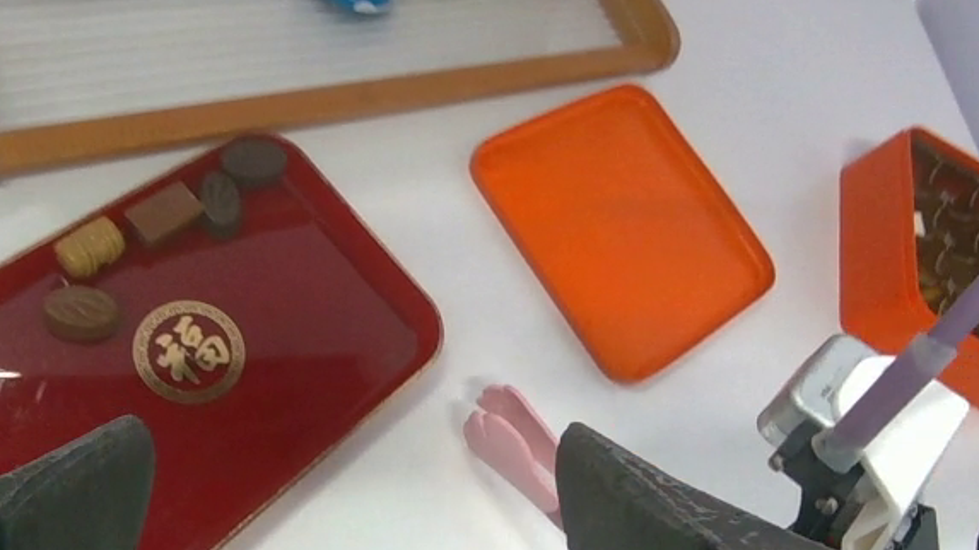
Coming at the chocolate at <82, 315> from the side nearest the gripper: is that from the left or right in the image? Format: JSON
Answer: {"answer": "right"}
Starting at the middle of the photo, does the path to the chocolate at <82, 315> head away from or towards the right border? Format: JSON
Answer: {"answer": "away from"}
